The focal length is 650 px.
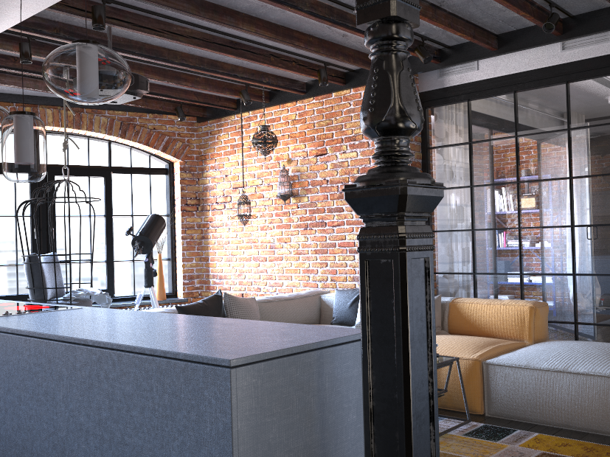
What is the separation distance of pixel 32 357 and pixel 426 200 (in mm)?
1524

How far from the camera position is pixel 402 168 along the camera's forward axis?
5.40ft

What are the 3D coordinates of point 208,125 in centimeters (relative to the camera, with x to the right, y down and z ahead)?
(-112, -120, 765)

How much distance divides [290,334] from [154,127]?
5.92 meters

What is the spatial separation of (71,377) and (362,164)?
433 centimetres

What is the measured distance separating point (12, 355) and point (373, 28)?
5.77ft

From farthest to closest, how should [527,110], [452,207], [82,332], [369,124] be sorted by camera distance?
[452,207] → [527,110] → [82,332] → [369,124]

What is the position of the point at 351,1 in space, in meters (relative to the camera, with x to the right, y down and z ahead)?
(0.31, -1.52, 4.37)

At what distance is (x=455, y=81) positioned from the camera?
565 cm

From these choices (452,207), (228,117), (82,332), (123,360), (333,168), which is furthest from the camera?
(228,117)

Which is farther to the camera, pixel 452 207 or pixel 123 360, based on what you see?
pixel 452 207

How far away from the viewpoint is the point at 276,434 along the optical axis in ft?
5.64

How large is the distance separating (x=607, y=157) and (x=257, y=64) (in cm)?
302

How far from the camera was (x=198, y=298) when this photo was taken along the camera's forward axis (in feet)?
25.3

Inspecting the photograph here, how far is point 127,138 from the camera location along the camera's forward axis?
288 inches

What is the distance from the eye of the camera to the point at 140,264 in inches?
1733

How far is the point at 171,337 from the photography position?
6.68ft

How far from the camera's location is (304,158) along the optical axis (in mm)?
6627

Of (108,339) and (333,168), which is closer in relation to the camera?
(108,339)

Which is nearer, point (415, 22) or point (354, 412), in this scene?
point (415, 22)

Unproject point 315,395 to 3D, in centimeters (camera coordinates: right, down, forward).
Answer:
(3, 47, 183)

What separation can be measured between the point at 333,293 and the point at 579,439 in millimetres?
2855

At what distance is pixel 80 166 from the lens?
7.36 metres
